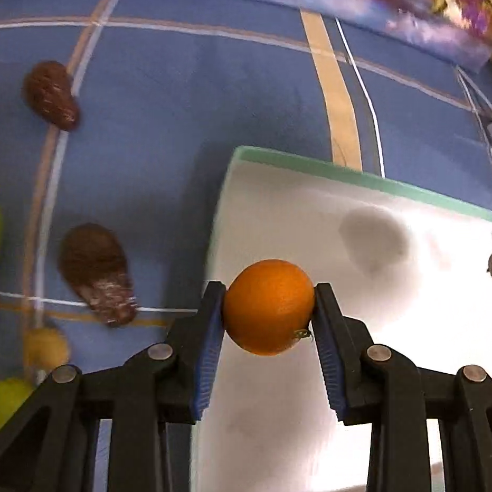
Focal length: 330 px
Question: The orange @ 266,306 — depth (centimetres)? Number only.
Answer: 9.6

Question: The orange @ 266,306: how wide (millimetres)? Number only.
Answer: 29

